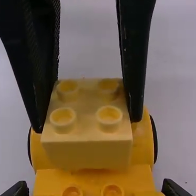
depth reading for the pale block at (87, 114): 8.2 cm.
left/right shift for the pale block at (87, 114): Left: 0.3 cm.
the pale block at (87, 114) offset above or below gripper aim (wrist camera): Up: 3.8 cm.
